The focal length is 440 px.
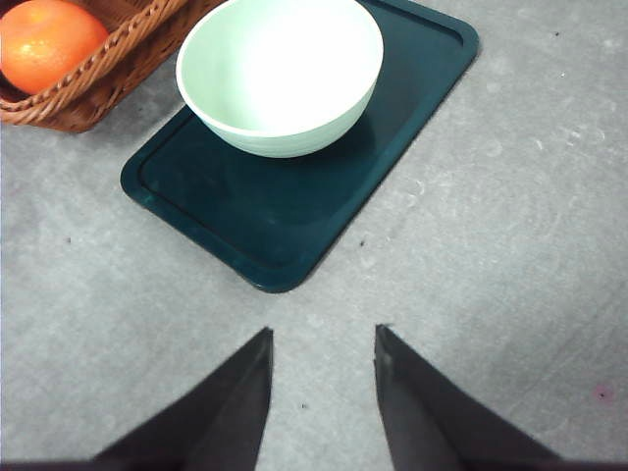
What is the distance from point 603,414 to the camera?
239 millimetres

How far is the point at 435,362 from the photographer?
0.258m

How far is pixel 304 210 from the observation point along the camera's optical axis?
304 mm

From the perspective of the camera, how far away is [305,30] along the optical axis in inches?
13.01

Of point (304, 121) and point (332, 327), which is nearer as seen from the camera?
point (332, 327)

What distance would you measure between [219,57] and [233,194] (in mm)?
99

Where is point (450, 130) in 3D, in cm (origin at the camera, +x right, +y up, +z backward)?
(9.4, 7.7, -32.6)

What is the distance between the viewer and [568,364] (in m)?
0.251

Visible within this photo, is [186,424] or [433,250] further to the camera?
[433,250]

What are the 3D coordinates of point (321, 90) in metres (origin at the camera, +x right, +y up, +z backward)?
(-0.001, 0.108, -0.333)

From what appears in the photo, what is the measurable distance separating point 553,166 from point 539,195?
2.7cm

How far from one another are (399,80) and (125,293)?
253mm

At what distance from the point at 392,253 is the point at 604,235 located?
5.24 inches

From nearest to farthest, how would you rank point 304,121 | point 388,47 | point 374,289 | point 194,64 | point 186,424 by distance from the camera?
point 186,424 < point 374,289 < point 194,64 < point 304,121 < point 388,47

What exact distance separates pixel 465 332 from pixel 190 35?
259 millimetres

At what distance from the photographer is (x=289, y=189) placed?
313 millimetres

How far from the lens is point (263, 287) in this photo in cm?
27.8

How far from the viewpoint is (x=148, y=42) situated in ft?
1.136

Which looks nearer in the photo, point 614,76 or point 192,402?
point 192,402

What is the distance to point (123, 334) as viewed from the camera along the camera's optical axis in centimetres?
28.1

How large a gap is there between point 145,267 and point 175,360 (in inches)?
2.70

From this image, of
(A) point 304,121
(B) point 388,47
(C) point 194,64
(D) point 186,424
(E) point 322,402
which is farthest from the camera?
(B) point 388,47

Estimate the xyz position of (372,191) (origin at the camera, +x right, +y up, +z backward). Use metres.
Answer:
(0.034, 0.029, -0.306)
